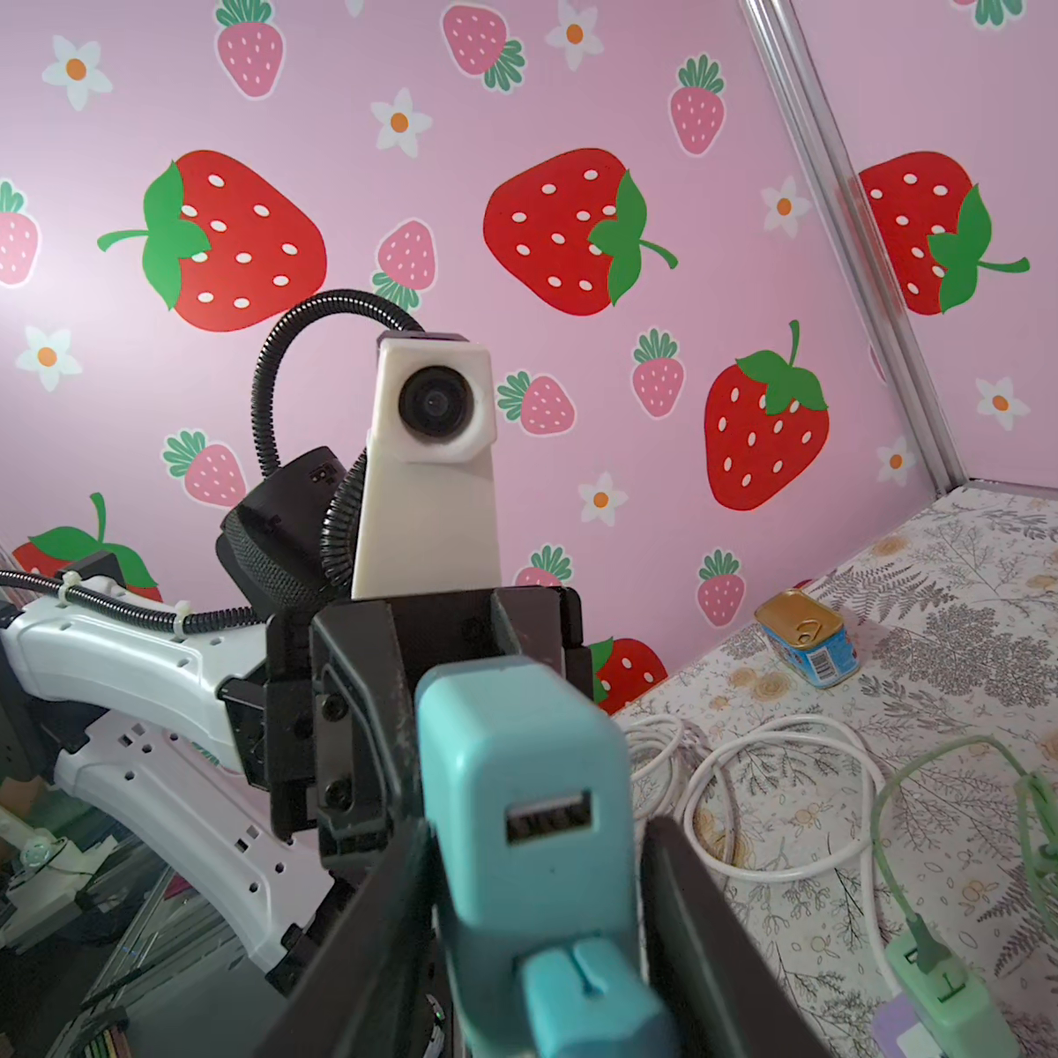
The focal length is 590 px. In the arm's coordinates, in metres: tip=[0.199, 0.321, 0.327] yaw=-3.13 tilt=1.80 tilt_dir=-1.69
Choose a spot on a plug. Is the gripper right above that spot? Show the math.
Plug: at (527, 787)
Where the gripper would land: (531, 854)
Gap right in the image ≈ 0.009 m
Gap up in the image ≈ -0.016 m, ignoring height (the point only appears above the landing spot because of the viewpoint)
Image right, in the arm's axes = (cos(yaw), sin(yaw)) = (cos(-3.13), sin(-3.13)) = (-1.000, -0.012)
Image up, in the arm's axes = (-sin(yaw), cos(yaw)) = (0.012, -1.000)
Move = gap right × image right + gap up × image up = 0.009 × (-1.000, -0.012) + (-0.016) × (0.012, -1.000) = (-0.009, 0.016) m
Target = tip + move = (0.199, 0.321) + (-0.009, 0.016) = (0.190, 0.337) m
Length of the move = √((-0.009)² + 0.016²) = 0.018 m
Lined up (within 0.02 m)? 0.018 < 0.02, so yes
